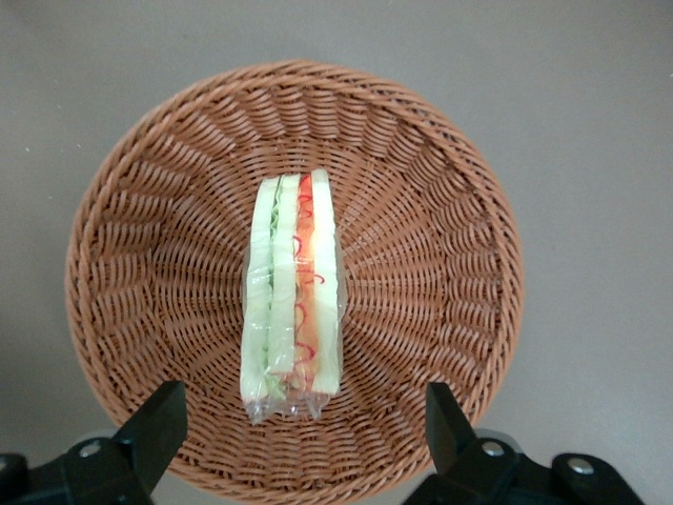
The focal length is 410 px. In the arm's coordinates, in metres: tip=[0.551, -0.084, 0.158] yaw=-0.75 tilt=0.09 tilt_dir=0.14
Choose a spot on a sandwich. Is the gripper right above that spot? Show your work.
Sandwich: at (291, 301)
Going straight down, the gripper lands at: (309, 361)
Error right in the picture ≈ -0.009 m
Error up in the picture ≈ 0.026 m
Picture right, in the arm's axes = (cos(yaw), sin(yaw)) = (cos(-0.75), sin(-0.75)) = (0.732, -0.682)
Picture up, in the arm's axes = (-sin(yaw), cos(yaw)) = (0.682, 0.732)
Move = error right × picture right + error up × picture up = -0.009 × (0.732, -0.682) + 0.026 × (0.682, 0.732) = (0.011, 0.025) m
Target = tip + move = (0.551, -0.084) + (0.011, 0.025) = (0.562, -0.059) m
Distance to move = √(0.011² + 0.025²) = 0.027 m
Lined up (within 0.02 m)? 0.027 ≥ 0.02, so no
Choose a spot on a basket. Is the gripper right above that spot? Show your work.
Basket: at (137, 263)
Going straight down, the gripper lands at: (309, 361)
Error right in the picture ≈ -0.123 m
Error up in the picture ≈ 0.037 m
Picture right, in the arm's axes = (cos(yaw), sin(yaw)) = (cos(-0.75), sin(-0.75)) = (0.732, -0.682)
Picture up, in the arm's axes = (-sin(yaw), cos(yaw)) = (0.682, 0.732)
Move = error right × picture right + error up × picture up = -0.123 × (0.732, -0.682) + 0.037 × (0.682, 0.732) = (-0.065, 0.111) m
Target = tip + move = (0.551, -0.084) + (-0.065, 0.111) = (0.486, 0.027) m
Distance to move = √((-0.065)² + 0.111²) = 0.129 m
Lined up (within 0.02 m)? 0.129 ≥ 0.02, so no
